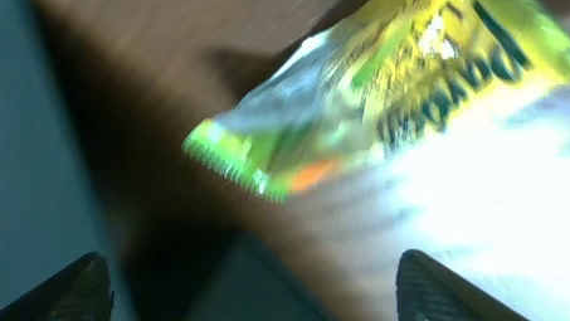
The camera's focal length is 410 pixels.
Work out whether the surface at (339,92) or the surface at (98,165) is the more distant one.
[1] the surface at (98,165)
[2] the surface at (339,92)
1
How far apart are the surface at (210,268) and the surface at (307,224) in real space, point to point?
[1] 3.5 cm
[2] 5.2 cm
2
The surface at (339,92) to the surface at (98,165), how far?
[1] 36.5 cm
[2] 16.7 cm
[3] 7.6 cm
2
